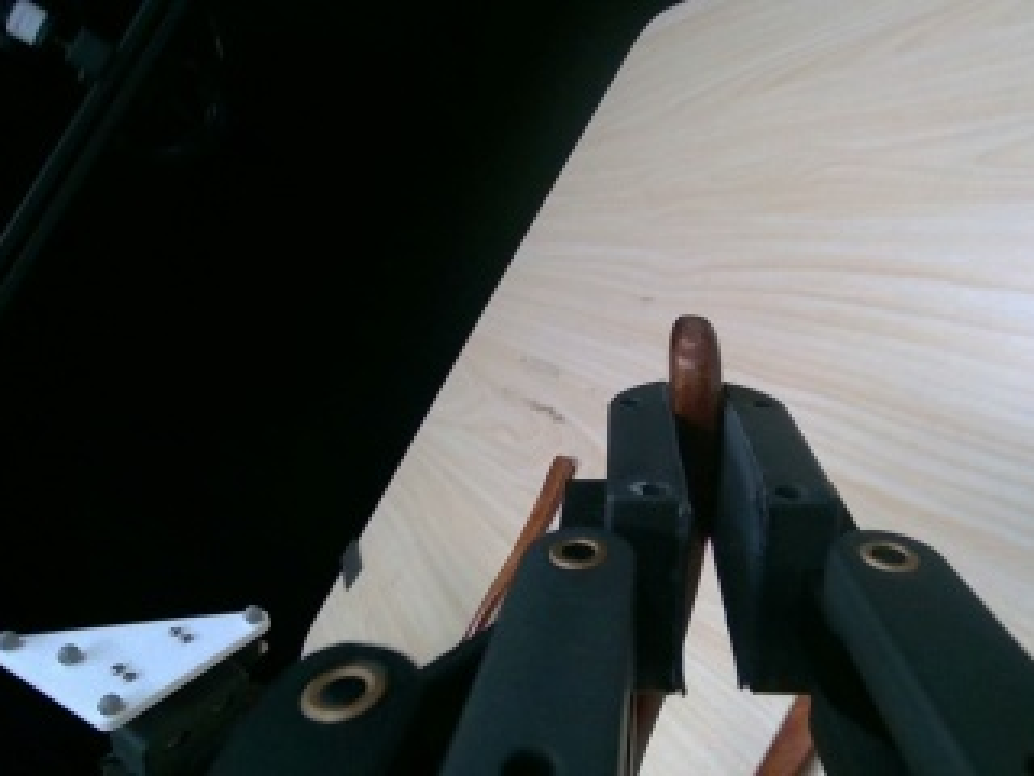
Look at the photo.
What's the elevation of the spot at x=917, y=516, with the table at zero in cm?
roughly 0.0 cm
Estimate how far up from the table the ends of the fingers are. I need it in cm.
roughly 12.7 cm
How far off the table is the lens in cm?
roughly 19.6 cm
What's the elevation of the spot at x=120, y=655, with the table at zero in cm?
roughly 15.2 cm
